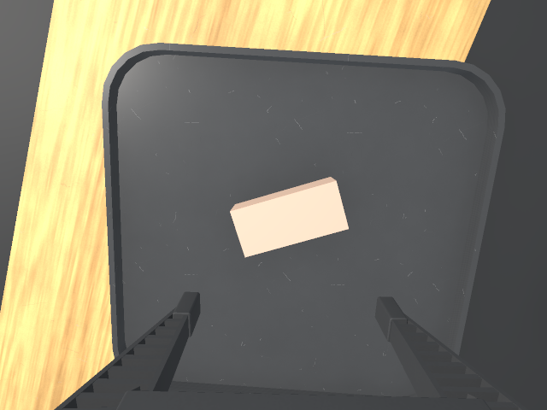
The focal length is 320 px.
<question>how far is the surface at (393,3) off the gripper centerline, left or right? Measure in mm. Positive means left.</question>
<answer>-67</answer>
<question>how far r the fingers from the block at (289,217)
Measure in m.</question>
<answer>0.06</answer>
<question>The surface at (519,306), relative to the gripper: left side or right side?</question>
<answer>right</answer>
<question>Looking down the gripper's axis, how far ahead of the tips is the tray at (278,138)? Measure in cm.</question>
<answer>7</answer>
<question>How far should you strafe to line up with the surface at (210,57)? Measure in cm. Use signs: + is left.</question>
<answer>+5</answer>
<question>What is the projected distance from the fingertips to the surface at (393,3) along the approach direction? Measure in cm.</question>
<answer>8</answer>
